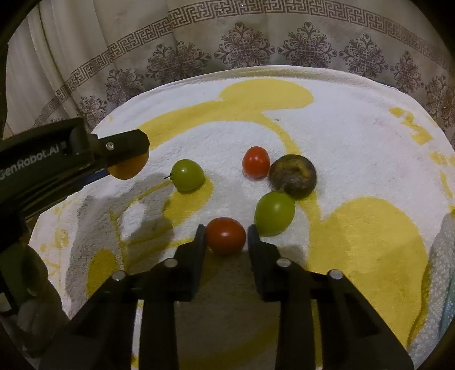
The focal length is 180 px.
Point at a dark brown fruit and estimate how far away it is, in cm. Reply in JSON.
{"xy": [293, 176], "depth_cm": 12.5}
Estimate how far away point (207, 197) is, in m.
0.156
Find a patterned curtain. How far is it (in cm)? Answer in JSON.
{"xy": [242, 45], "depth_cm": 31.0}
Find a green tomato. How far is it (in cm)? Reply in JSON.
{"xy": [274, 213], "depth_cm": 11.1}
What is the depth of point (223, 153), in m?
0.180
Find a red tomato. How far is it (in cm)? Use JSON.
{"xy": [226, 235], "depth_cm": 11.1}
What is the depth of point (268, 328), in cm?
8.5
